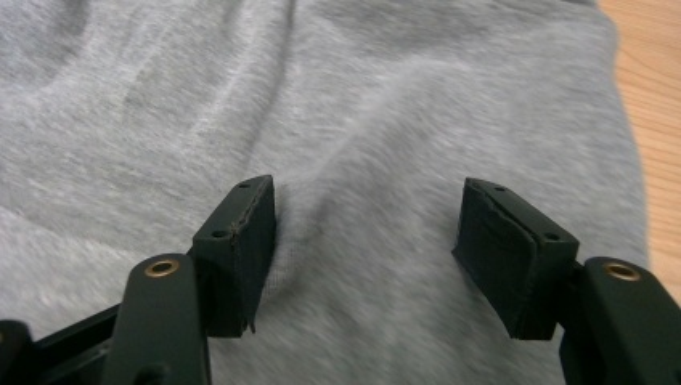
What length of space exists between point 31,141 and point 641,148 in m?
0.20

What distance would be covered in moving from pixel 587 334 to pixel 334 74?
0.11 meters

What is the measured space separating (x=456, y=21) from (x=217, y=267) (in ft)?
0.43

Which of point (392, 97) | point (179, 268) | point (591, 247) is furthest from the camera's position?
point (392, 97)

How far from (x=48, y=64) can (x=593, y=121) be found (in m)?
0.20

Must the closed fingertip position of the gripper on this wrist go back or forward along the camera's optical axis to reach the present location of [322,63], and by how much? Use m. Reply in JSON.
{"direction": "forward", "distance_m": 0.021}

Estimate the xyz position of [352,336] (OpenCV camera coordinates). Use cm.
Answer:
(0.3, 3.4, 8.3)

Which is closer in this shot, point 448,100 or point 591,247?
point 591,247

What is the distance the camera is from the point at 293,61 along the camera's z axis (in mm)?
135

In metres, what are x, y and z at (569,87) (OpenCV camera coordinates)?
(0.081, -0.037, 0.122)

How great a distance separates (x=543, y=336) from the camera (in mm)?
71

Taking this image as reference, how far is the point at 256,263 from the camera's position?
7.9 centimetres

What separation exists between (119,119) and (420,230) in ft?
0.33

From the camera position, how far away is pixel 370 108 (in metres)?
0.12

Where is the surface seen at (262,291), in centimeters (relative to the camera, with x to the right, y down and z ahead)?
(-1.9, 2.5, 8.7)

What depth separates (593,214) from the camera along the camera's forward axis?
3.75 inches

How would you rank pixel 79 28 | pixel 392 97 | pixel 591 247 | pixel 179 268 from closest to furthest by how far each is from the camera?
pixel 179 268 < pixel 591 247 < pixel 392 97 < pixel 79 28

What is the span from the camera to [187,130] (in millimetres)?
111

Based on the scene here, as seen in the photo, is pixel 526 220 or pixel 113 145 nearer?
pixel 526 220

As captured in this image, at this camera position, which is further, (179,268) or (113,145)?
(113,145)

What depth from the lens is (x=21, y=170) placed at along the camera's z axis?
0.10 metres

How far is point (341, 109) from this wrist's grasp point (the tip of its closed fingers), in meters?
0.04

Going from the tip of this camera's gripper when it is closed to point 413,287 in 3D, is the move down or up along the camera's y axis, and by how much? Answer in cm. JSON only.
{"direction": "down", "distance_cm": 1.7}

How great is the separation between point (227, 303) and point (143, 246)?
0.125ft

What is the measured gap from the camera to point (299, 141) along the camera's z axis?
0.11 metres

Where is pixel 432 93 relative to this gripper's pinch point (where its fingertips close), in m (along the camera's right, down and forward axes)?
(0.023, -0.041, 0.008)

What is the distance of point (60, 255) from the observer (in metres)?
0.09
